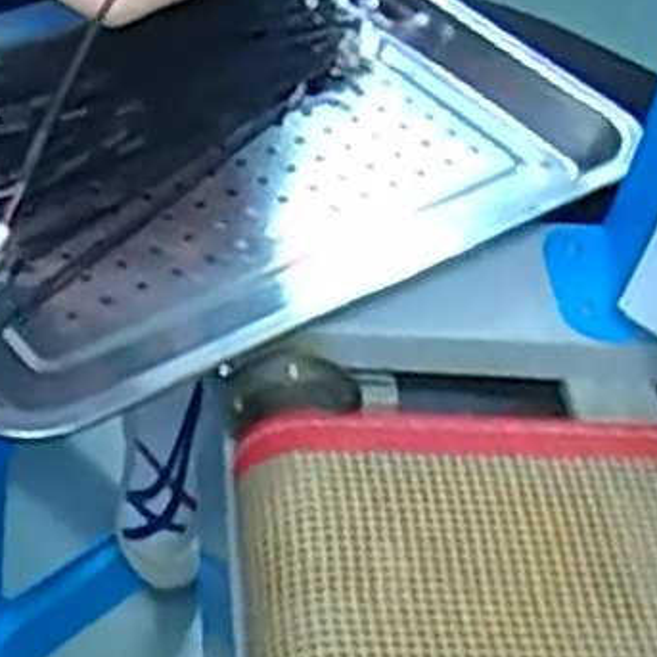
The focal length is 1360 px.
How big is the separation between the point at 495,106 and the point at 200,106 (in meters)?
0.164

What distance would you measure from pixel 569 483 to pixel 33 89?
0.325 meters

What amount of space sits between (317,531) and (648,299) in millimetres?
189

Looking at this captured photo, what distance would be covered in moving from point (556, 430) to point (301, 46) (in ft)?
0.916

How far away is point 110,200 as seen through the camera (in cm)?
67.3

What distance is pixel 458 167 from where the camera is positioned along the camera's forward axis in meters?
0.719

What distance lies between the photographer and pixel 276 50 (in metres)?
0.764

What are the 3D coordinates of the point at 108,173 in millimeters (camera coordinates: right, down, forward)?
(-111, -78, 681)

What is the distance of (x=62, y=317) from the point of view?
1.988 feet

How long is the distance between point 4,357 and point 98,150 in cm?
14.7

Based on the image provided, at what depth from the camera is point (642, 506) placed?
0.588 m

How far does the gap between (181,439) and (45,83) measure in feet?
1.257

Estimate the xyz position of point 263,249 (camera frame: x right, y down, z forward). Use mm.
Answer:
(-32, -38, 661)

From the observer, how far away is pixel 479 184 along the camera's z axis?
0.707m

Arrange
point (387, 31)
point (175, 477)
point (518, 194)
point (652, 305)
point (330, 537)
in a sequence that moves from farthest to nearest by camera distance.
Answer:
point (175, 477) → point (387, 31) → point (518, 194) → point (652, 305) → point (330, 537)

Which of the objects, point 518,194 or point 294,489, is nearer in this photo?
point 294,489

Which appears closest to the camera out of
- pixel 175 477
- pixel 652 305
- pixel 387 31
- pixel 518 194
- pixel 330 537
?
pixel 330 537

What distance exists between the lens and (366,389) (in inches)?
25.92

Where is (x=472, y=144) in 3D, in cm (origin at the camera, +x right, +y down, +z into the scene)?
(7.5, -9.7, 73.6)

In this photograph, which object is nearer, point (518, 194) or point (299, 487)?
point (299, 487)

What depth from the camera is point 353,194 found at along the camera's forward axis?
69.8 cm

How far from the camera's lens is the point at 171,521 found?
1033 mm

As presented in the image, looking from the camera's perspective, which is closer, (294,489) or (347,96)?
(294,489)
